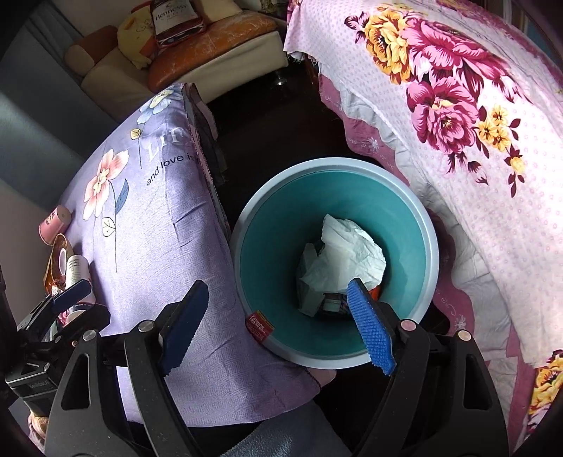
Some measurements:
- far object the crumpled white tissue vs pixel x=212, y=274: The crumpled white tissue.
- can see the teal bin: Yes.
- sensor-to-pixel x=266, y=282 distance: 0.295 meters.
